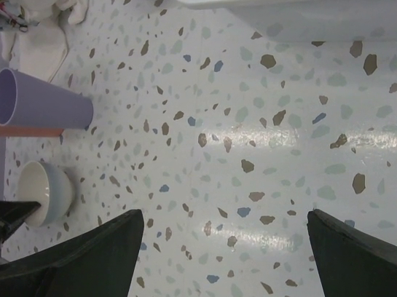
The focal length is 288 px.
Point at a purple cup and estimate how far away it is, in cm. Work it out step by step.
Position in the image: (42, 106)
Endpoints: (38, 129), (41, 80)
Size in the image = sqrt((41 - 38)**2 + (129 - 80)**2) = 49 px
Physical size ~ 7.6 cm
Depth = focal length * physical size / size in the image = 288 * 7.6 / 49 = 44.7 cm
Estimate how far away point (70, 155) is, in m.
0.552
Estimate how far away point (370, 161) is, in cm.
28.1
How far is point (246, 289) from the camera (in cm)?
35.3
